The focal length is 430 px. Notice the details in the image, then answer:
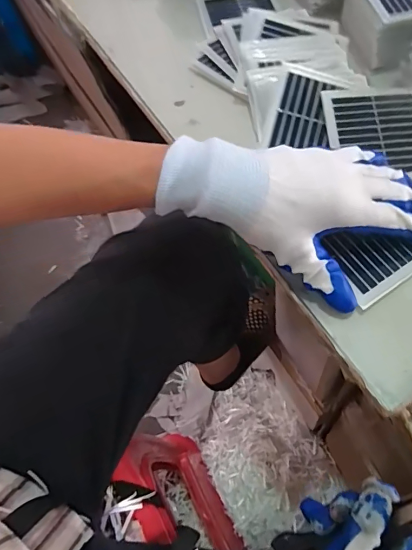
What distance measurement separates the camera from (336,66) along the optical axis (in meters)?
0.394

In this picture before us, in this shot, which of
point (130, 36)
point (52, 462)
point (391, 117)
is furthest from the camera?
point (130, 36)

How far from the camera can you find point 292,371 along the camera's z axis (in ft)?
2.465

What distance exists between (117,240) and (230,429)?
682 mm

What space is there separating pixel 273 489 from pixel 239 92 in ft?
2.458

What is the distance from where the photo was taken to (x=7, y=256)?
133.9 cm

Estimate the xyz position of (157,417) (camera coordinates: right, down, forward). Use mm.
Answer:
(-98, 331, 1073)

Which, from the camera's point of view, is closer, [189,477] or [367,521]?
[367,521]

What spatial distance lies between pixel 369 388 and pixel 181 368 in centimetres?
88.2

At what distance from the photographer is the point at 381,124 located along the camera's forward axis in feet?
1.201

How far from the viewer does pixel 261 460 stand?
2.942 feet

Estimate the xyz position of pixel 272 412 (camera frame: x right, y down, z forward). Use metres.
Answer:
(0.165, 0.317, 1.005)

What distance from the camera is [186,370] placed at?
3.702 ft

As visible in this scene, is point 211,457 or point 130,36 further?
point 211,457

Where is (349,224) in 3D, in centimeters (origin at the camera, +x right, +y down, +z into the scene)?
(10.3, -3.6, 29.0)

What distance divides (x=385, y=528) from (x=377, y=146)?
0.304m

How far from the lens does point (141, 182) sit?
0.289 meters

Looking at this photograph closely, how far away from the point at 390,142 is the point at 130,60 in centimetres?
45.7

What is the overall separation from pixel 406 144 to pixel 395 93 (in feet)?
0.173

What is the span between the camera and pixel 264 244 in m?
0.296

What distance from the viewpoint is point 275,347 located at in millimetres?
757

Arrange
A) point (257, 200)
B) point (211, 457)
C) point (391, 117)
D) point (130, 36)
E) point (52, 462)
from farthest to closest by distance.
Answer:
point (211, 457) → point (130, 36) → point (52, 462) → point (391, 117) → point (257, 200)
